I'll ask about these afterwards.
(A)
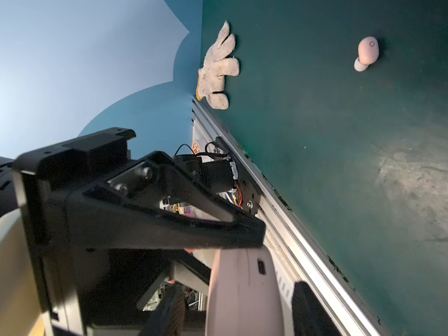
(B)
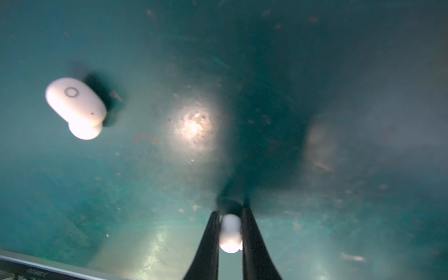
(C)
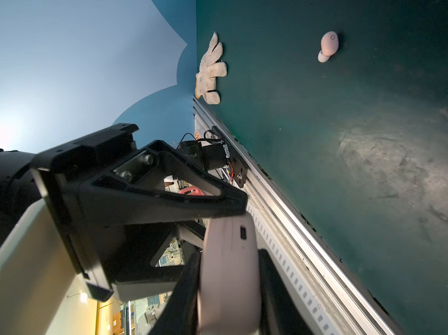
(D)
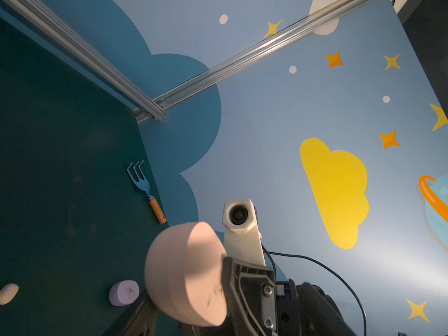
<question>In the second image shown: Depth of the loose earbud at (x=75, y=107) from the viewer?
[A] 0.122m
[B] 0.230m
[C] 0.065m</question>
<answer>C</answer>
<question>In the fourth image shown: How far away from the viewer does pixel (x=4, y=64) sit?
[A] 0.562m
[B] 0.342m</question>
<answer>B</answer>
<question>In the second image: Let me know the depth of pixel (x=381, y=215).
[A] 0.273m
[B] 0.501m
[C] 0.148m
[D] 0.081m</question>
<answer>D</answer>
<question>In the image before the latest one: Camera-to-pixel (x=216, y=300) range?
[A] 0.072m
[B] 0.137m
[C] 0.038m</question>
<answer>A</answer>
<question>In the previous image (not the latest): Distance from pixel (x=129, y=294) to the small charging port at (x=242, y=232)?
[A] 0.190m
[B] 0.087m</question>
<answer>B</answer>
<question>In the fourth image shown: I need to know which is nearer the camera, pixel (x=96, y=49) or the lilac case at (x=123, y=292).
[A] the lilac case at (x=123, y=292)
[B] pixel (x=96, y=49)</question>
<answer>A</answer>
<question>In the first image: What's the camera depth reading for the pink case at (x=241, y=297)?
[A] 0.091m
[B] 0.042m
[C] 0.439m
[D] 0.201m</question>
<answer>A</answer>
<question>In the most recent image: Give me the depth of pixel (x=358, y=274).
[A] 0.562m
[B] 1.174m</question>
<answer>A</answer>
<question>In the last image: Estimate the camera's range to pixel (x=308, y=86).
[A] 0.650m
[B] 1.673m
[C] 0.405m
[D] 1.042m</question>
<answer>A</answer>
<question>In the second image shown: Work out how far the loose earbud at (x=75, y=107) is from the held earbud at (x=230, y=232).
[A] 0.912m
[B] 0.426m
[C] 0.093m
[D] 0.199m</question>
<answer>C</answer>
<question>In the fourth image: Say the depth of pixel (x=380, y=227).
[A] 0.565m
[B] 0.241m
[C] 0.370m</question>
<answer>A</answer>
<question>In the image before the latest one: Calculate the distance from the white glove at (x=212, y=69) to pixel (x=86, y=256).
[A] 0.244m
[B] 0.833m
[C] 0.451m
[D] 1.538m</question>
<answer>C</answer>
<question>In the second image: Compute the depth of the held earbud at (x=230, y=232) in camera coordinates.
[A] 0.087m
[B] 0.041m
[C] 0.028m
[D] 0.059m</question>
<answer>A</answer>
